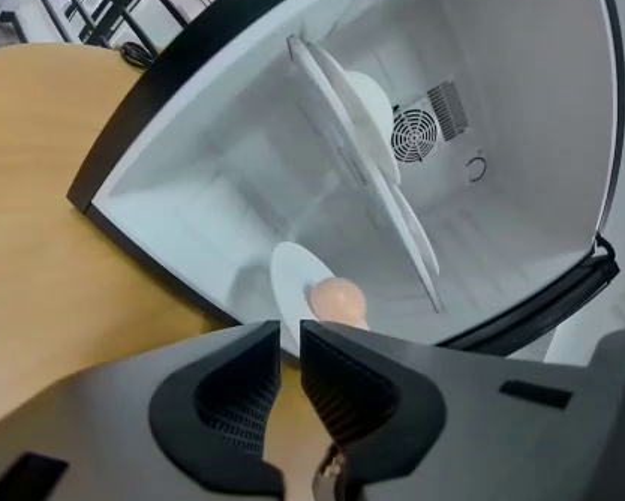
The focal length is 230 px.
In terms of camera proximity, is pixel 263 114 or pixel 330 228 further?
pixel 330 228

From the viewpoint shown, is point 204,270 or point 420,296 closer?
point 204,270

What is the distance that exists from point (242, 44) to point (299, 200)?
0.927 ft

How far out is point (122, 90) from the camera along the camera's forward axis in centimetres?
21.9

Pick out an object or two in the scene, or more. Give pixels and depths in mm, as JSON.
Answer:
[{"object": "round fan grille", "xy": [417, 132], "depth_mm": 285}]

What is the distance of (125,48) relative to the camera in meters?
0.22

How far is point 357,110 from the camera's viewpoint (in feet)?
0.41

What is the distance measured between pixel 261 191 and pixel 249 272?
0.14 m

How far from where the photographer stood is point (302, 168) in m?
0.32

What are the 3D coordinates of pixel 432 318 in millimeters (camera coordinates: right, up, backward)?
(164, -97, -298)

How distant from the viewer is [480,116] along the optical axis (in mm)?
268

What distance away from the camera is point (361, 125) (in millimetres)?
133

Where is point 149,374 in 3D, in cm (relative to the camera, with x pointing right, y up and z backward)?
(-5.0, -4.2, -5.9)

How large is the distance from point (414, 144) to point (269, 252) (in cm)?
26.6

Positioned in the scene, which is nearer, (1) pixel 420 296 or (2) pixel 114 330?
(2) pixel 114 330

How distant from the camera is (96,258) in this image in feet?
0.50

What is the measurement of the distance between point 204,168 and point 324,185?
7.13 inches

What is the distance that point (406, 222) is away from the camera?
206mm
